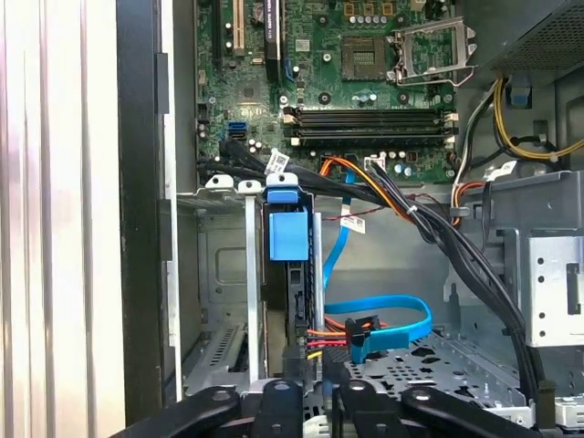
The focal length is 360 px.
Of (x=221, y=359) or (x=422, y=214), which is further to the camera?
(x=422, y=214)

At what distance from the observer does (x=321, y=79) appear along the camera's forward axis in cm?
34.1

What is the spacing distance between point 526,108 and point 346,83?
0.604 feet

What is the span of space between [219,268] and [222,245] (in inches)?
0.87

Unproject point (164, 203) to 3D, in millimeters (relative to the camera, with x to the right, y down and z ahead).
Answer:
(-64, -10, 185)

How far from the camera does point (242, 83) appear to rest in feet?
1.11

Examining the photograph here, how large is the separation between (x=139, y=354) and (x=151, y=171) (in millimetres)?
92

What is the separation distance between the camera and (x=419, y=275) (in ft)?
1.18

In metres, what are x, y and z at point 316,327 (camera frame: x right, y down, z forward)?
(0.015, 0.059, 0.208)

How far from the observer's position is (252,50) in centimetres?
33.8

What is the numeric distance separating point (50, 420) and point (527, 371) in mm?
413

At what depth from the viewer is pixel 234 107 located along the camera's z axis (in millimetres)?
337

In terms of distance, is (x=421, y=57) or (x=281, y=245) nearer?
(x=281, y=245)

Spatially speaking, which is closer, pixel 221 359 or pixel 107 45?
pixel 221 359

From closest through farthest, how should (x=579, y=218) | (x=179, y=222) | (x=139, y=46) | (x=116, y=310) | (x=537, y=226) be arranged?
(x=139, y=46) < (x=579, y=218) < (x=537, y=226) < (x=179, y=222) < (x=116, y=310)

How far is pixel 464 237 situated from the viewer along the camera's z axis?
0.879 ft

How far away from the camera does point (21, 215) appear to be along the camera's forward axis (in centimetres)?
35.0

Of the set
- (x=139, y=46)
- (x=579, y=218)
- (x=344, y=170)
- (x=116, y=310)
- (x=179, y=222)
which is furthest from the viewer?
(x=116, y=310)

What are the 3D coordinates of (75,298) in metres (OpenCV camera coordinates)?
(-0.210, 0.073, 0.350)

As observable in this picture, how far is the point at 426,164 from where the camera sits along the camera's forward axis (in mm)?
344

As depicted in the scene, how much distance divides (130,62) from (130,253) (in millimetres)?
96

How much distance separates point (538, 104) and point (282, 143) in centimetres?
26.0

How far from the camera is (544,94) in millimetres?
356
